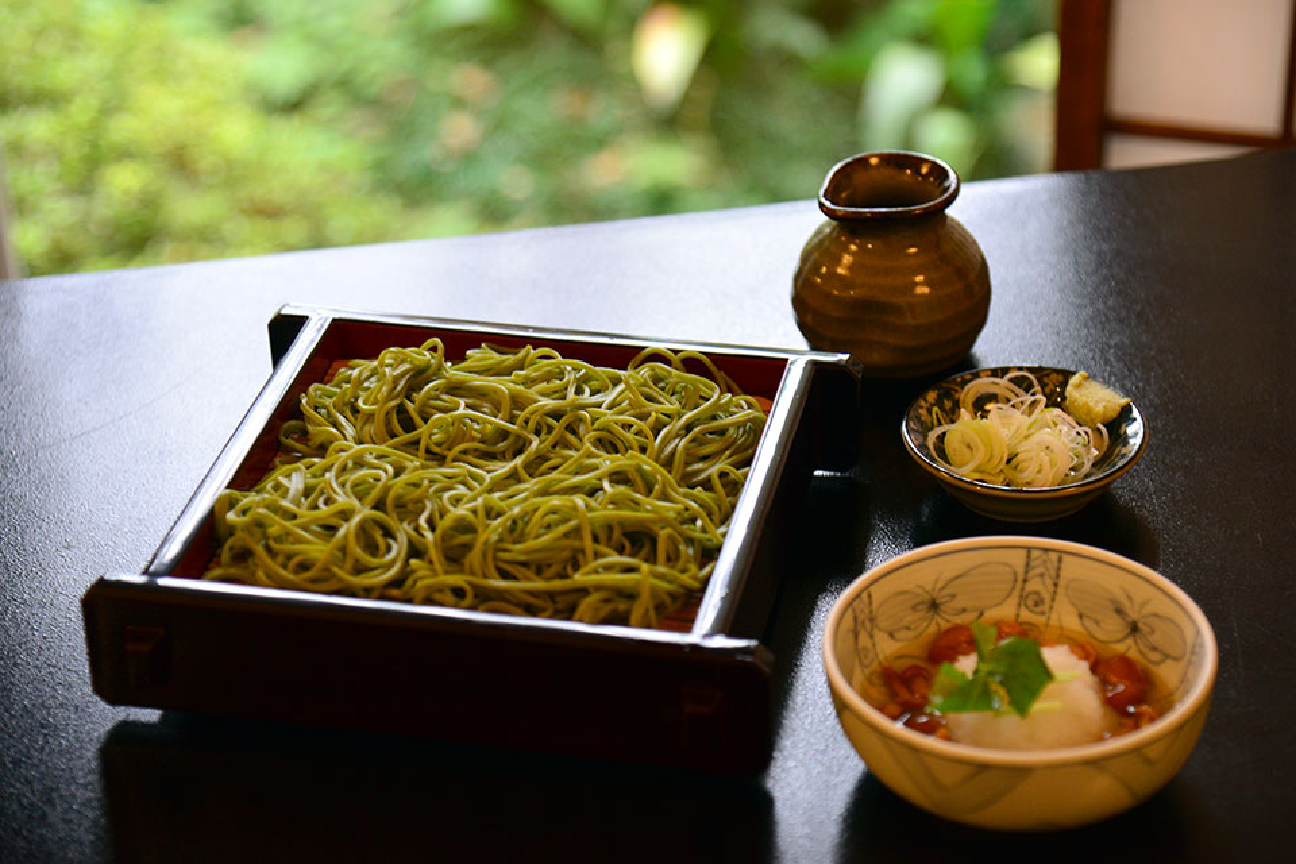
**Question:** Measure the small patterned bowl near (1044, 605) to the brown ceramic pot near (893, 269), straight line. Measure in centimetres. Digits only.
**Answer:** 20.0

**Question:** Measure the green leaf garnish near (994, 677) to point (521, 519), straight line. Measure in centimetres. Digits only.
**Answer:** 17.2

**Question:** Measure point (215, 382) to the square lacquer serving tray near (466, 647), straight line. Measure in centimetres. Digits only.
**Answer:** 31.8

